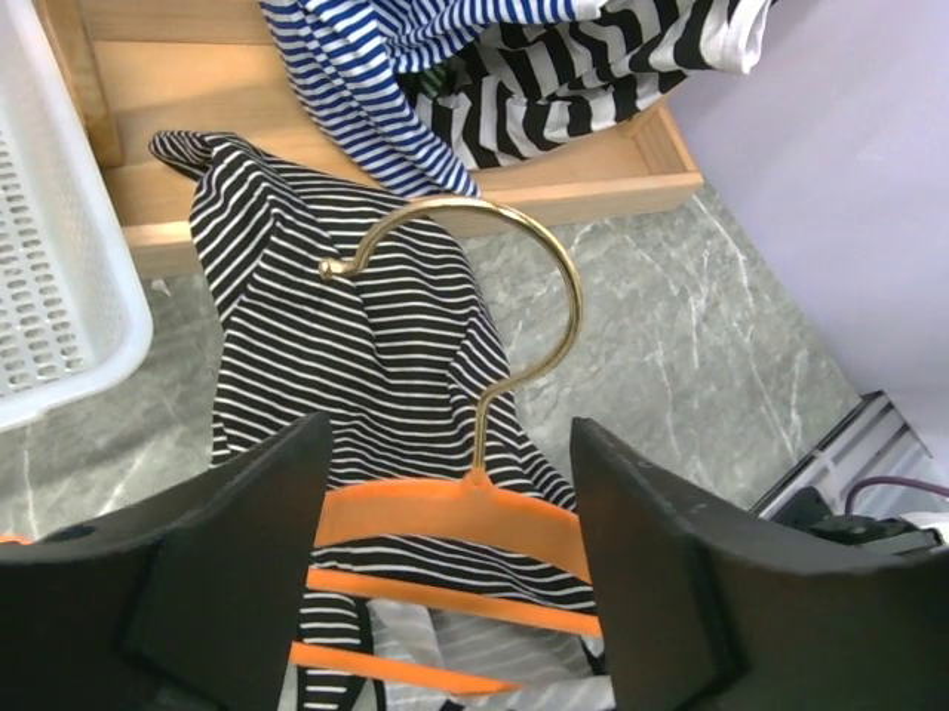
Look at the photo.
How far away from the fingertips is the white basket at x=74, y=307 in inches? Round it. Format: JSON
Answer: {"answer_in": 15}
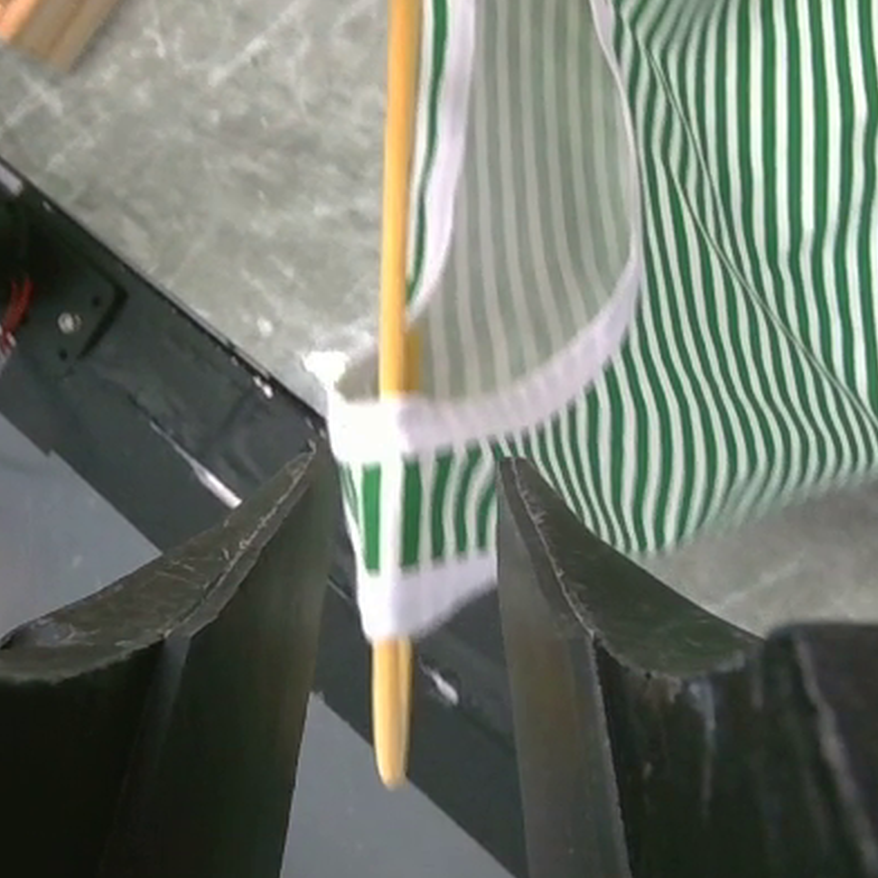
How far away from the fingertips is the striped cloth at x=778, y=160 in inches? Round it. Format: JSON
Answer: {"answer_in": 10}
